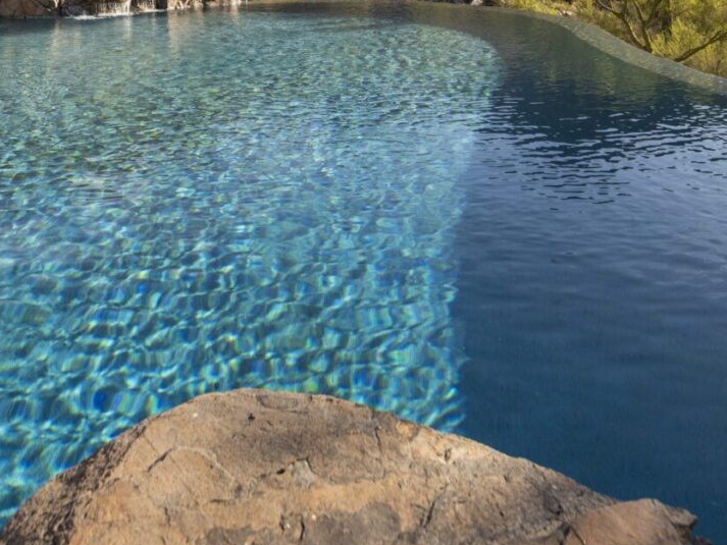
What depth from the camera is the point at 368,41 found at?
39.6ft

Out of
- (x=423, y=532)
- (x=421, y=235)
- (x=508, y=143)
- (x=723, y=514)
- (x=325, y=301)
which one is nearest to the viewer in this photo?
(x=423, y=532)

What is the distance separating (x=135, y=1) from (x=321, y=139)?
11336 mm

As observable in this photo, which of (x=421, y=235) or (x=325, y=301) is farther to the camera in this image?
(x=421, y=235)

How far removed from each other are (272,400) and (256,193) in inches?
145

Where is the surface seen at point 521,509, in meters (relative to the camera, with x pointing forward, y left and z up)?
(1.57, -0.28, -0.41)

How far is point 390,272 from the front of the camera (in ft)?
14.2

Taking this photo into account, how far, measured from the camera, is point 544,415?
123 inches

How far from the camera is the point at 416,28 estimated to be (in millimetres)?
13622

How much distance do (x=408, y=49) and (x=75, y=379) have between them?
28.9ft

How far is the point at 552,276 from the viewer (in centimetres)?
423

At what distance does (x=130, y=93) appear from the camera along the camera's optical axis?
847 centimetres

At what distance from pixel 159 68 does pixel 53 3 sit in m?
6.93

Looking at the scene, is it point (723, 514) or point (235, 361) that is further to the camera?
point (235, 361)

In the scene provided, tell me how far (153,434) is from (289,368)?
73.5 inches

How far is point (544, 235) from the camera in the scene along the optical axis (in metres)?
4.74

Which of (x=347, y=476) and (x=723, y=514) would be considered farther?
(x=723, y=514)

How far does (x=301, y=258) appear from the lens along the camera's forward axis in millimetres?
4458

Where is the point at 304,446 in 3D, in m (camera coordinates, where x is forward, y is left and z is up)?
(1.68, 0.12, -0.33)

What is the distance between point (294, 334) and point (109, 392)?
32.1 inches

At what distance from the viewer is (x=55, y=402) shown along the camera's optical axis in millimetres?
3236

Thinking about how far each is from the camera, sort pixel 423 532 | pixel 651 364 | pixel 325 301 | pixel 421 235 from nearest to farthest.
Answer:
pixel 423 532
pixel 651 364
pixel 325 301
pixel 421 235

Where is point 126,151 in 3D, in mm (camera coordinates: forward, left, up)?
(6321, 1804, 929)
